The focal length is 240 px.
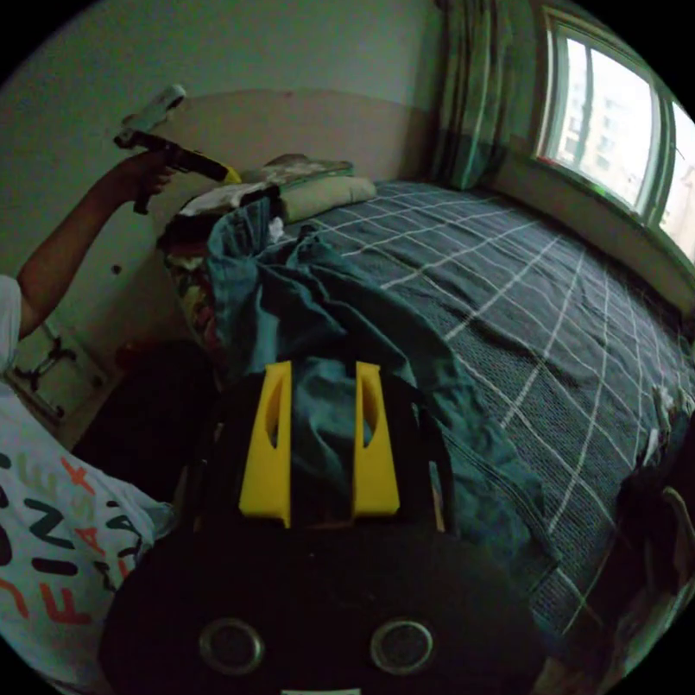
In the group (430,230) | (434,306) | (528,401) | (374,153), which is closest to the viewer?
(528,401)

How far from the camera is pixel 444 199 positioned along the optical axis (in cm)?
132.1

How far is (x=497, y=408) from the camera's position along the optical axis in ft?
1.400

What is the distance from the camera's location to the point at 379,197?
1215 millimetres

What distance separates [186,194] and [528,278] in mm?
1556

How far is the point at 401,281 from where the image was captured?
673 mm

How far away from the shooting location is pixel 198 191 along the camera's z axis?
36.71 inches

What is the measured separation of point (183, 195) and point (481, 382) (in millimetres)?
1424

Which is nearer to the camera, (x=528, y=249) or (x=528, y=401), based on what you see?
(x=528, y=401)

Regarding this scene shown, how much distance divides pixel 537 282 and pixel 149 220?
1.745 meters

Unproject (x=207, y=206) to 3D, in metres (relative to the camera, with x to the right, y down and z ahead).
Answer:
(-0.452, -0.477, 0.656)

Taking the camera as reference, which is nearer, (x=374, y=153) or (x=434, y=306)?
(x=434, y=306)

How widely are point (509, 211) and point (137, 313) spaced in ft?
8.026

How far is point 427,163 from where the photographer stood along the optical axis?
1.683 meters

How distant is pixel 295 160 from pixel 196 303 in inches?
37.60

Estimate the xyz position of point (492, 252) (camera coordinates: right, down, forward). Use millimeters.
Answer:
(601, -401, 878)

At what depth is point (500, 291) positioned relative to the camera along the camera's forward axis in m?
0.695

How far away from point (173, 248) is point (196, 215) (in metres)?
0.166

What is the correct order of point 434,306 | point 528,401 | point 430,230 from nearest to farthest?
point 528,401, point 434,306, point 430,230

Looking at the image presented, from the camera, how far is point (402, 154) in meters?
1.550

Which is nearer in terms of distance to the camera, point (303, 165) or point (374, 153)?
point (303, 165)

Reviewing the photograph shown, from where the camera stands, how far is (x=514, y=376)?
480mm

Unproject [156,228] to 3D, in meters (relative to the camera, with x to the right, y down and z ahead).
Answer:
(-0.942, -0.625, 0.917)
